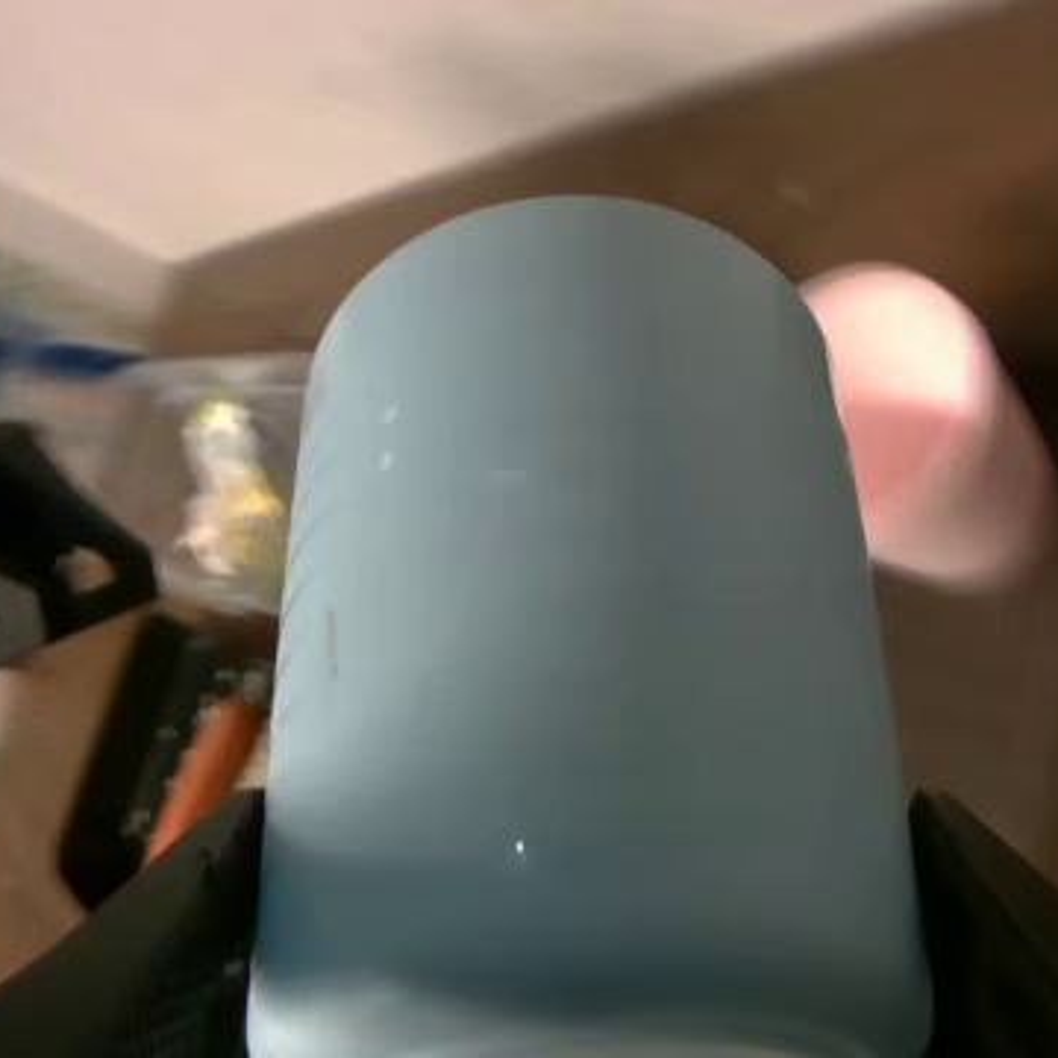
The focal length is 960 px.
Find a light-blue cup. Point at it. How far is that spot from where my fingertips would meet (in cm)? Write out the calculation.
Where the fingertips would meet: at (608, 874), depth ≈ 9.5 cm
Light-blue cup: at (592, 868), depth ≈ 6.9 cm
Ahead = object depth − fingertip depth = 6.9 − 9.5 = -2.6 cm
Right of the fingertips ≈ -0.1 cm
Down from the fingertips ≈ -1.0 cm
Distance = √(ahead² + right² + down²) = √((-2.6)² + (-0.1)² + (-1.0)²) = 2.8 cm
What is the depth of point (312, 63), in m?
0.56
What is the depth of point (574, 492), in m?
0.08
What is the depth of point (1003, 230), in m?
0.34
